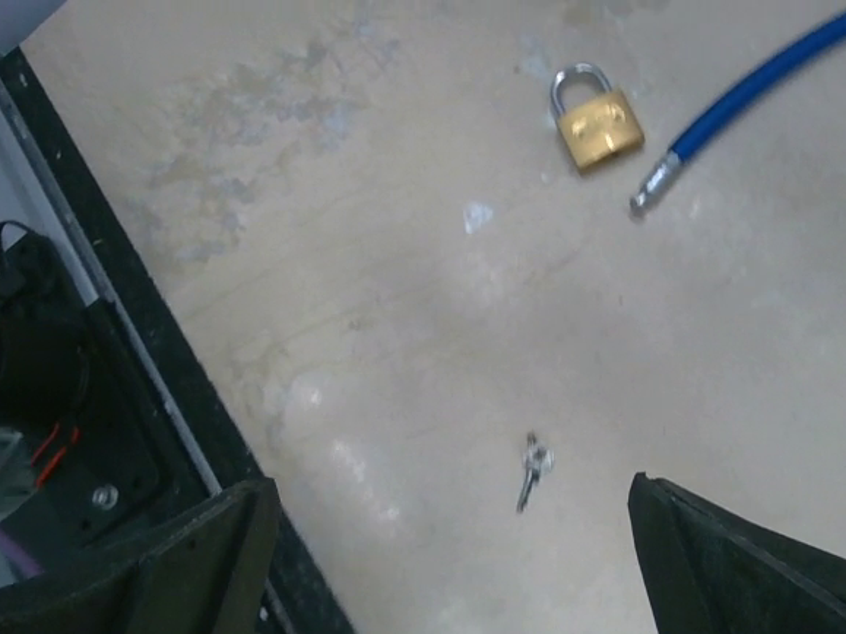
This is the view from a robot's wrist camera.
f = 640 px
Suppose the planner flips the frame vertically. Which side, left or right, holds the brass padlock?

right

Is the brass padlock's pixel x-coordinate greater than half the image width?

yes

